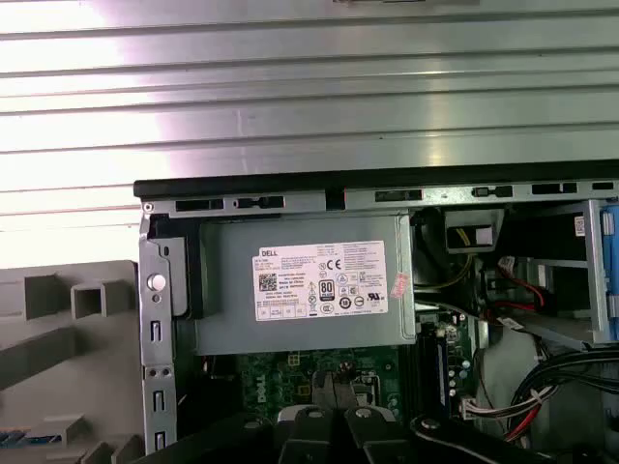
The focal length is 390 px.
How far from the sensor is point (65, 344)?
0.356 m

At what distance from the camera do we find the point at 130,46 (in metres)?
0.384

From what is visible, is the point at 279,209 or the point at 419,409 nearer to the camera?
the point at 279,209

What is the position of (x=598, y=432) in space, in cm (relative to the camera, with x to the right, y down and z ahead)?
(28.2, 19.0, 36.9)

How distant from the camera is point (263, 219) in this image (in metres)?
0.224

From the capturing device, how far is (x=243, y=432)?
9.9 cm

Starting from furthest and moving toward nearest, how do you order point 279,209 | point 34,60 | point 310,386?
point 34,60, point 310,386, point 279,209

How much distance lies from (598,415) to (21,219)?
23.59 inches

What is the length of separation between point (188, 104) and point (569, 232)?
0.347 m

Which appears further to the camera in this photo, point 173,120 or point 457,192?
point 173,120

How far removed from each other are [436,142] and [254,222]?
0.247m

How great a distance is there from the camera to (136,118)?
38.2 cm

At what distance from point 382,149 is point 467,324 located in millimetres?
191

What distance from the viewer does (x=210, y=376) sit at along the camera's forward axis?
0.284 meters

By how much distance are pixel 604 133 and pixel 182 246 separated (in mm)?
430

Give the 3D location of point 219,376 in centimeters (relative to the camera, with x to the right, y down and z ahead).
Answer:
(-6.8, 10.6, 29.0)

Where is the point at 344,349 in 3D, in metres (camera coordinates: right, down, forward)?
(0.035, 0.107, 0.364)

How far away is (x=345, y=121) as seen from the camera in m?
0.387

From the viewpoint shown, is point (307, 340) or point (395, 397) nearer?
point (307, 340)

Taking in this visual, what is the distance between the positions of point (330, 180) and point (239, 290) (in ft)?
0.269

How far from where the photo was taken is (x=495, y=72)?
39.1 centimetres

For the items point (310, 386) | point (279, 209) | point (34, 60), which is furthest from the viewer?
point (34, 60)

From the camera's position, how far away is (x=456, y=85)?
15.37 inches
